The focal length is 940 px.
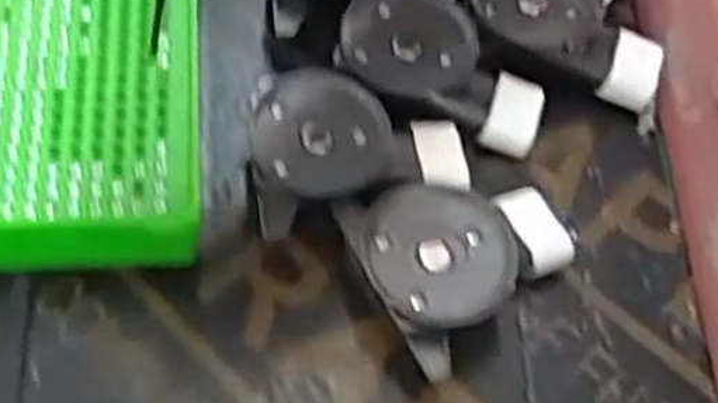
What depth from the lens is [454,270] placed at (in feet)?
0.906

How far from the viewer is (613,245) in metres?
0.311

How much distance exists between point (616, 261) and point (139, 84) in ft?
0.531

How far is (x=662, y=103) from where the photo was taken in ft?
1.083

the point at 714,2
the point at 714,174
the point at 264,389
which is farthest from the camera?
the point at 714,2

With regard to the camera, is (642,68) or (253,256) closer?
(253,256)

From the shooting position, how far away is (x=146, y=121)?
30.4 centimetres

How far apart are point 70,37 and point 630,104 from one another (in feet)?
0.627

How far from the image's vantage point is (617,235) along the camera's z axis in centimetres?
31.5

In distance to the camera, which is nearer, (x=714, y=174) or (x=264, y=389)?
(x=264, y=389)

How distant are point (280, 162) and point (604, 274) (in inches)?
4.17

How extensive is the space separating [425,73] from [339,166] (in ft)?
0.148

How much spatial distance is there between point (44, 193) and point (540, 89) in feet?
0.543

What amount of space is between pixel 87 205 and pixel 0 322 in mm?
45

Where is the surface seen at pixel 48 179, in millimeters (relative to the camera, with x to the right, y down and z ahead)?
(-99, -7, 291)

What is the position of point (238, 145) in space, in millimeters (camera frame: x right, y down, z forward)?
(-41, -19, 317)

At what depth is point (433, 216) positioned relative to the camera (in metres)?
0.282

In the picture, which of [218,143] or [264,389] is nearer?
[264,389]

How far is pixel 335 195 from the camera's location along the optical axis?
0.284 metres

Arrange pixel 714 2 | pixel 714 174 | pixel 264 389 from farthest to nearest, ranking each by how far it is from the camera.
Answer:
1. pixel 714 2
2. pixel 714 174
3. pixel 264 389

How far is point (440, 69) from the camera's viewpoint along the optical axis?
0.309 metres

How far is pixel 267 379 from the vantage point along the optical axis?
28.2 cm

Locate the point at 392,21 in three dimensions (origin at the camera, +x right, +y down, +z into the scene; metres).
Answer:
(0.011, -0.060, 0.316)
